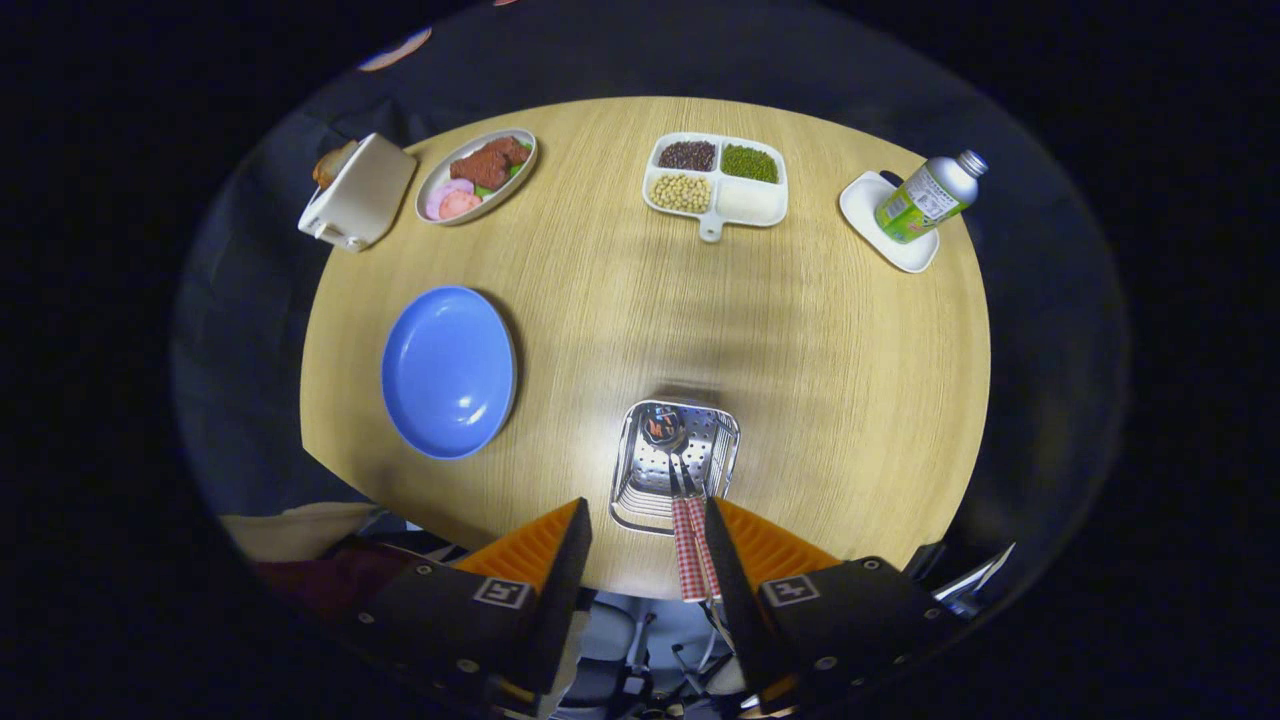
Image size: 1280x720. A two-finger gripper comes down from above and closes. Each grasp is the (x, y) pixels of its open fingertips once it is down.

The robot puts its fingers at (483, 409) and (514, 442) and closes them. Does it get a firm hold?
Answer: Yes

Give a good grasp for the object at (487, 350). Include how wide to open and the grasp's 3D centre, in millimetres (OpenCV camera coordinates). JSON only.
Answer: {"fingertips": [[478, 380], [524, 405]], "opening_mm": 64, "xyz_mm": [-148, 22, 305]}

